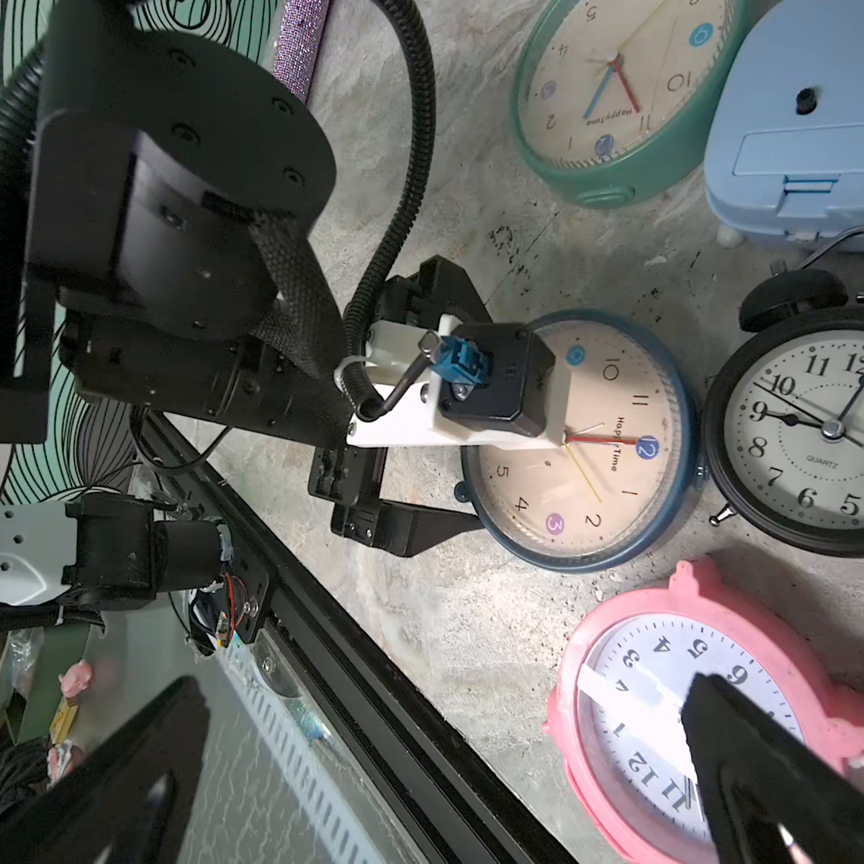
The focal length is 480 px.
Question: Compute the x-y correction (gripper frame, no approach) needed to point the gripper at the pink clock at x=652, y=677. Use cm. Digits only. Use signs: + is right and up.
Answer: 8.9, -9.1

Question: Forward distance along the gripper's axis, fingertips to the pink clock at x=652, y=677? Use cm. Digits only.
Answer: 7.7

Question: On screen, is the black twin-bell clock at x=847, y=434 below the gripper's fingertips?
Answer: no

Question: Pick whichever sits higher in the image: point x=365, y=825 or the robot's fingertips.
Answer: the robot's fingertips

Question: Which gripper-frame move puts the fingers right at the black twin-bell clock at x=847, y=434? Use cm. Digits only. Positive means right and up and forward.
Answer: 14.3, 1.0, 9.0

